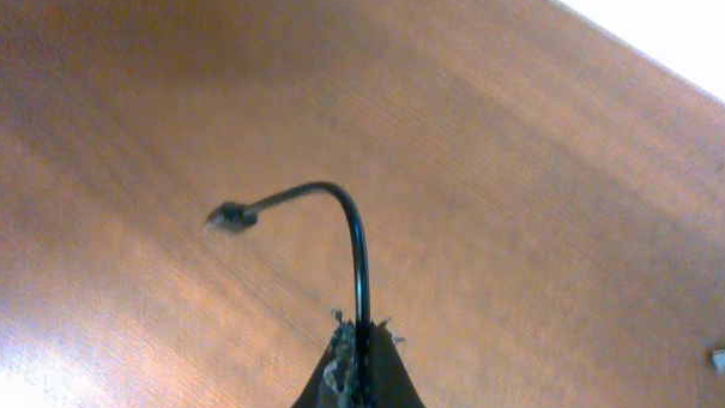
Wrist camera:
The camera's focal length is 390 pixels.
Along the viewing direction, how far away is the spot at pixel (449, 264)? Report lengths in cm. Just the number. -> 30.9
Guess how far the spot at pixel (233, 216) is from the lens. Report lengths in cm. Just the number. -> 30.7
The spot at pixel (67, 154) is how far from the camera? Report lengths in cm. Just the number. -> 31.1
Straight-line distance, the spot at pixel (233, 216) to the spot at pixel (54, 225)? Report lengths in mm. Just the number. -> 131
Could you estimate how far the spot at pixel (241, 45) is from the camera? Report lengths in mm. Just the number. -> 355
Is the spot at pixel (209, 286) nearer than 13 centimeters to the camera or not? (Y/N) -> N
